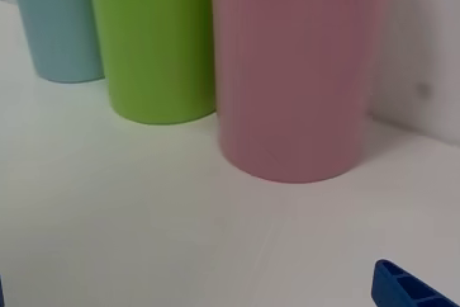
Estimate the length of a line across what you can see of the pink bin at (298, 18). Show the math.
True size ~ 14.1 cm
Opposite edges: (216, 49), (378, 40)
Apparent size = sqrt((378 - 216)**2 + (49 - 40)**2) = 162 px
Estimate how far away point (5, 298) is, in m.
0.37
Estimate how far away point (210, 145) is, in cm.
54.1
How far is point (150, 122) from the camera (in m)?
0.58
